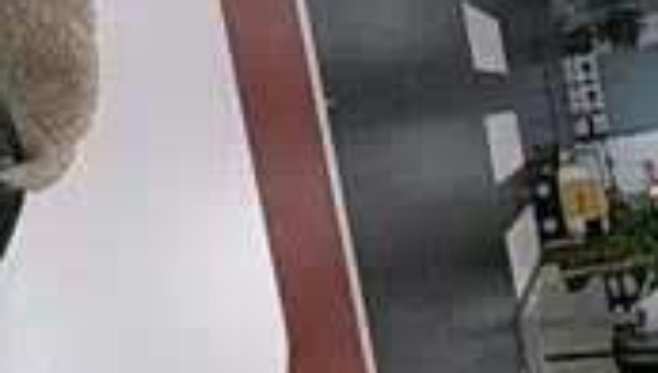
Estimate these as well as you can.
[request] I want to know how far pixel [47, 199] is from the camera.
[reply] 0.37 metres
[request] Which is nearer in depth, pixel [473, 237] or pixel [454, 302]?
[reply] pixel [454, 302]
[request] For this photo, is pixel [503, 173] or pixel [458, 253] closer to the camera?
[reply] pixel [458, 253]
